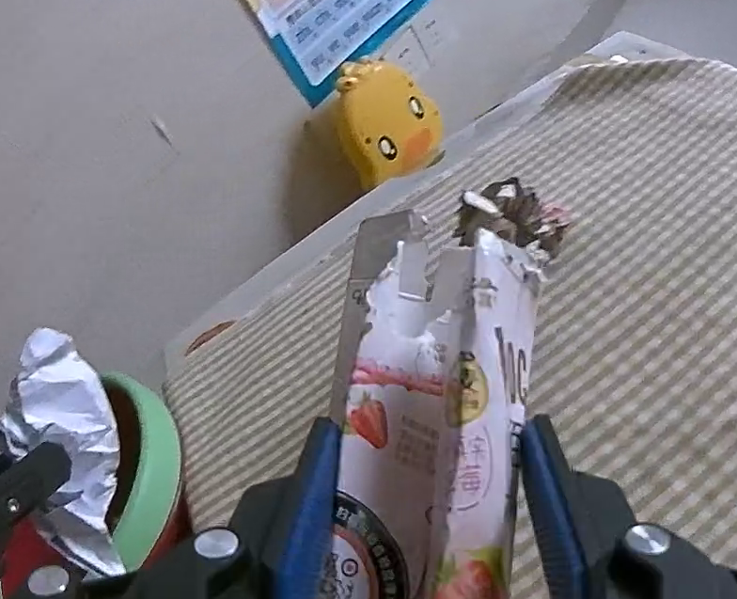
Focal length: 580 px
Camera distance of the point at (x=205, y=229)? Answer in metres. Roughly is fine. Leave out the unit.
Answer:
0.72
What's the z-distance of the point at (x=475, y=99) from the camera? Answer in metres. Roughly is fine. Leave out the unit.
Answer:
1.03
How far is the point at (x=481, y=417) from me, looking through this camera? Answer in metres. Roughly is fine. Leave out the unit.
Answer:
0.10
